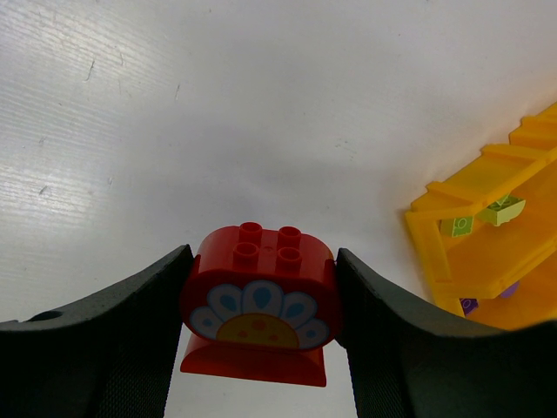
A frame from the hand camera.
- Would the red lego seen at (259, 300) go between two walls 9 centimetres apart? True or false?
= true
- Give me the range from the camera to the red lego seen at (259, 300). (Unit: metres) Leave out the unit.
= 0.119
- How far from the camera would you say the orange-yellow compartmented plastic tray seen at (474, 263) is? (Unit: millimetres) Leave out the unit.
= 416
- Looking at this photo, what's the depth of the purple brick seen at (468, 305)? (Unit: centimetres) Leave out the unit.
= 46.4
